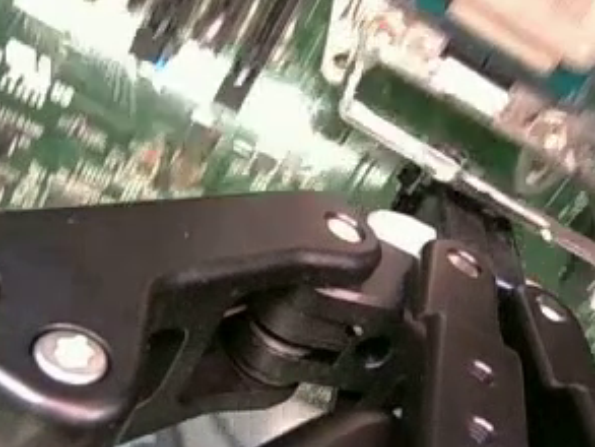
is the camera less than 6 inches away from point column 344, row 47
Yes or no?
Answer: No
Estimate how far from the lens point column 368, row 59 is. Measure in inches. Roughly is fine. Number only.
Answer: 8
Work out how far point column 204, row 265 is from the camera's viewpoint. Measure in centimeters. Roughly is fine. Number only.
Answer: 10
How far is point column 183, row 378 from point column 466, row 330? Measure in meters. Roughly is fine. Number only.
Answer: 0.04
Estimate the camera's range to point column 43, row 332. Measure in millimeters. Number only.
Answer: 76
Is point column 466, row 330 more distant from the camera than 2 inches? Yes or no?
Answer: Yes
